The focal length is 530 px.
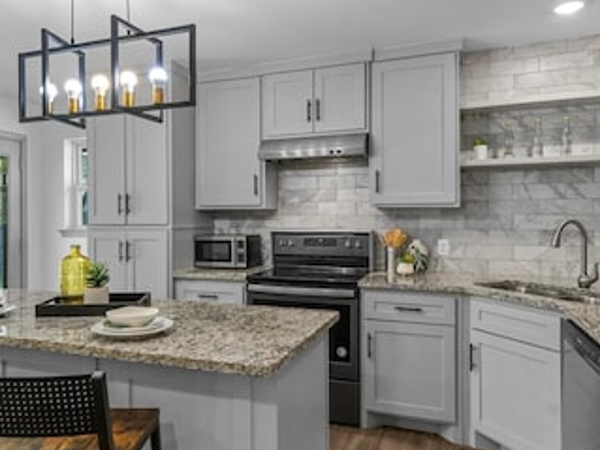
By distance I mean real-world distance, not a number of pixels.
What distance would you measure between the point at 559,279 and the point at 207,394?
2639 mm

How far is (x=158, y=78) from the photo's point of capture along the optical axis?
206 cm

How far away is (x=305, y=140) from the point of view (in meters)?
3.74

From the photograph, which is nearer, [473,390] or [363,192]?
[473,390]

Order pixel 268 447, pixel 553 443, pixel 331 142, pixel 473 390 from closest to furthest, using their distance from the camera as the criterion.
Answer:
1. pixel 268 447
2. pixel 553 443
3. pixel 473 390
4. pixel 331 142

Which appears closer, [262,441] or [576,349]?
[262,441]

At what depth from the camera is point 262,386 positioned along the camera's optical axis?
155 centimetres

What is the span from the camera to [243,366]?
141 centimetres

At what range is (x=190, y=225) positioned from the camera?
4.05 m

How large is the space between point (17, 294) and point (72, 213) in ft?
9.06

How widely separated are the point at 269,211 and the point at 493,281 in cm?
171

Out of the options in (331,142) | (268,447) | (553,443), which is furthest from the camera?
(331,142)

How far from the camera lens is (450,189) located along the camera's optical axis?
11.3ft

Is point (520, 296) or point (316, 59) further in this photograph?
point (316, 59)

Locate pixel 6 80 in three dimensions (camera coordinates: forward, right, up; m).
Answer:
(4.15, -2.43, 1.19)

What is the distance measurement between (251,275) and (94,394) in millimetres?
2442

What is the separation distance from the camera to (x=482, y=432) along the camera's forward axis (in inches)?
120

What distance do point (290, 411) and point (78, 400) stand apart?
27.7 inches

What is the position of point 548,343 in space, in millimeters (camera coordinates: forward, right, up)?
(2604, 1164, -560)

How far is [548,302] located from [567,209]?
3.83ft

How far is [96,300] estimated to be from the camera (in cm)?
209

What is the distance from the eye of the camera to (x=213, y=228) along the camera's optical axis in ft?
14.2

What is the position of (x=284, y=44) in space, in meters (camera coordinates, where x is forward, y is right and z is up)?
(3.46, -0.11, 1.19)
